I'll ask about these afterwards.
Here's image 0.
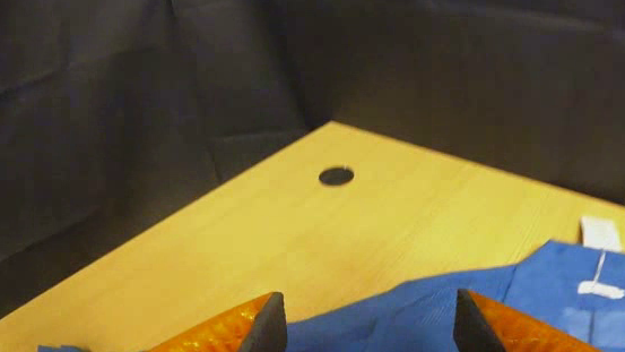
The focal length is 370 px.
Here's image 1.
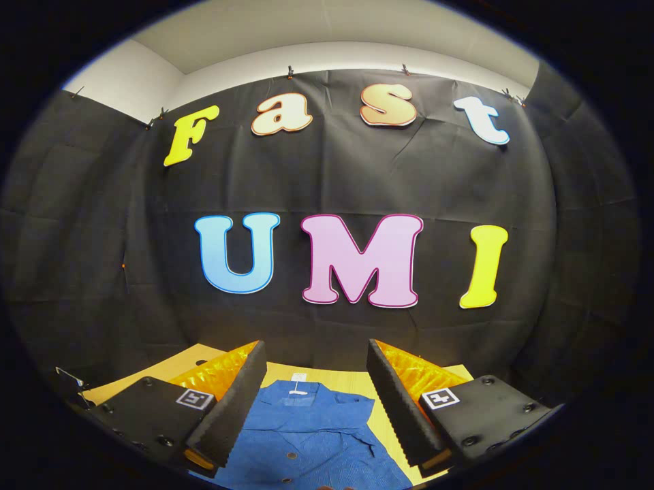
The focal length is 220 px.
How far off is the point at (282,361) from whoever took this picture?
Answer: About 698 mm.
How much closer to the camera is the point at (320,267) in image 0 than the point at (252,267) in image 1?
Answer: 283 mm.
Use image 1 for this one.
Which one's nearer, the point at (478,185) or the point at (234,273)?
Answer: The point at (478,185).
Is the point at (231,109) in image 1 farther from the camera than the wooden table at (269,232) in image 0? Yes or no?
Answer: Yes.
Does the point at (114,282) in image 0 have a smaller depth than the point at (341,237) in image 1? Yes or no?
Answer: Yes.
